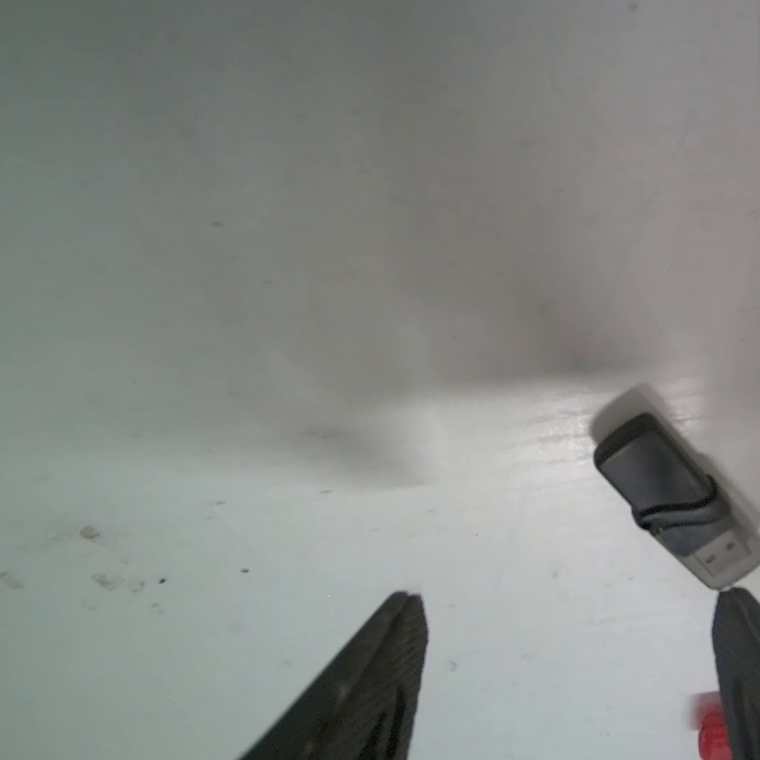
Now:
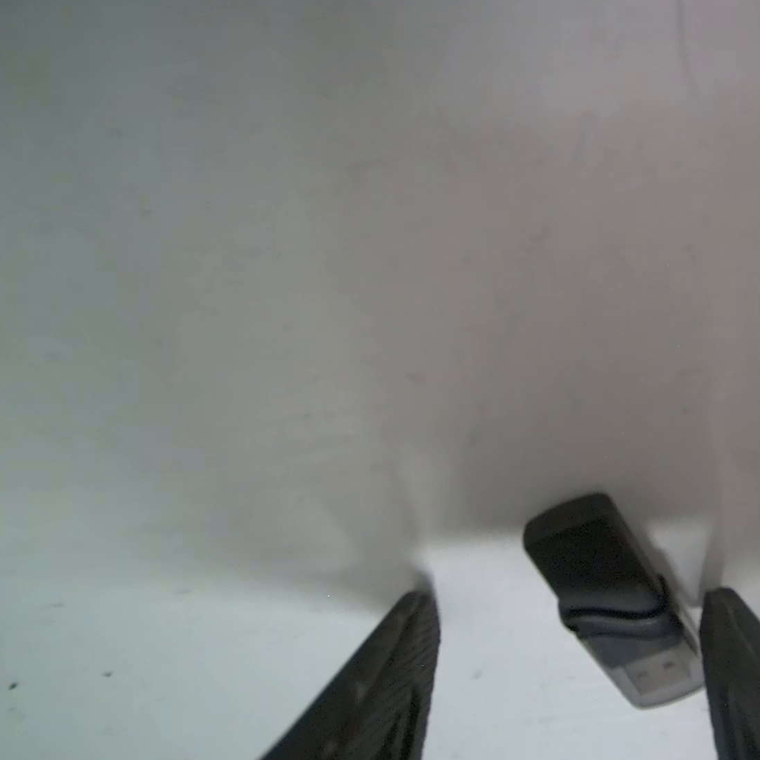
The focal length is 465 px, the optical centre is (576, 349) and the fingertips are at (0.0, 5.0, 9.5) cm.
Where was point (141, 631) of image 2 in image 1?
[280, 529]
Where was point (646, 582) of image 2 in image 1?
[697, 478]
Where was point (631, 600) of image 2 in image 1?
[688, 494]
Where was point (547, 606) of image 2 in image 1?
[620, 509]
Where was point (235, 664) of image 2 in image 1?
[352, 562]
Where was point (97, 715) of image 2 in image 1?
[227, 612]
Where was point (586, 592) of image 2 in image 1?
[651, 493]
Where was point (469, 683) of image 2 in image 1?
[547, 583]
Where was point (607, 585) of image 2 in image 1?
[667, 484]
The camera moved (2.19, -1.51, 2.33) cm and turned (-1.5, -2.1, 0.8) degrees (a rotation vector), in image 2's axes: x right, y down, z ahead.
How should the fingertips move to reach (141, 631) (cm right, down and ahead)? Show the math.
Match in image 1: (280, 529)
Lens distortion: small
Corrected for the turn = (280, 529) rotated by (1.5, 2.1, -0.8) degrees = (308, 515)
Shift in x = 308 - 141 = 167 px
Pixels from centre = 308 - 576 = -268 px
Depth = (focal length * move right - pixels from centre * move ahead) / shift = (465 * 2.19 - (-268) * 2.33) / 167 = (1018.35 - (-624.44)) / 167 = 1642.79 / 167 = 9.8 cm
Right of the camera: about -9.2 cm
Down from the camera: about 5.6 cm
From the fingertips = (right, down, depth) - fingertips = (-9.2, 5.6, 9.8) - (0.0, 5.0, 9.5) = (-9.2, 0.6, 0.3) cm
If I closed now, would that point be between the fingertips? no
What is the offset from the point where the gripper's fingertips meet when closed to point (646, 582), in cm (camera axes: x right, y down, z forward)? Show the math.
Match in image 1: (697, 478)
Lens distortion: small
Corrected for the turn = (697, 478) rotated by (1.5, 2.1, -0.8) degrees = (716, 464)
Shift in y = 464 - 582 = -118 px
Pixels from centre = 464 - 349 = 115 px
Depth = (focal length * move down - pixels from centre * move ahead) / shift = (465 * (-1.51) - 115 * 2.33) / (-118) = (-702.15 - 267.95) / (-118) = -970.1 / (-118) = 8.2 cm
Right of the camera: about 1.2 cm
Down from the camera: about 3.9 cm
From the fingertips = (right, down, depth) - fingertips = (1.2, 3.9, 8.2) - (0.0, 5.0, 9.5) = (1.2, -1.1, -1.3) cm
If I closed now, would that point be between the fingertips? maybe
